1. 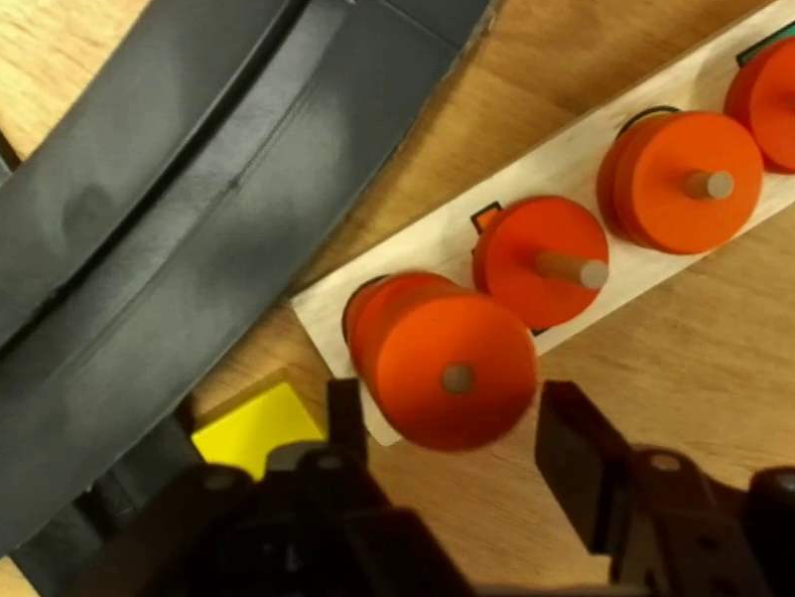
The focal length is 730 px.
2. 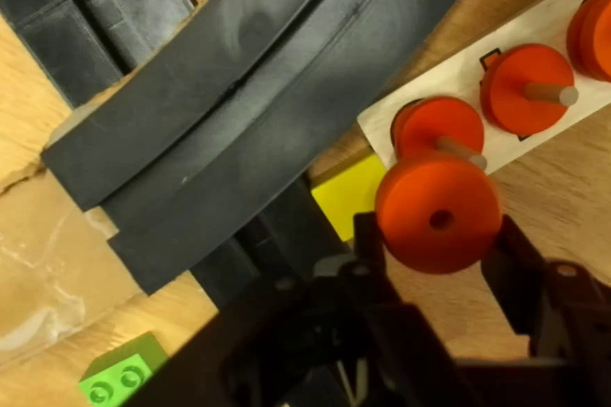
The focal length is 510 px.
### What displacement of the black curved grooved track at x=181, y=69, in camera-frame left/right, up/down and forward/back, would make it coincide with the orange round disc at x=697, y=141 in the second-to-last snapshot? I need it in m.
Right: 0.128 m, then down: 0.010 m, then forward: 0.023 m

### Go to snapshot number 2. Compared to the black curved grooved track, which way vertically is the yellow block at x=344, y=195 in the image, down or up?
Down

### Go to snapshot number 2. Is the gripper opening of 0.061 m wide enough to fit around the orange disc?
Yes

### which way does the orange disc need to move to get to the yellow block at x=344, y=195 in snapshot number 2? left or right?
Left

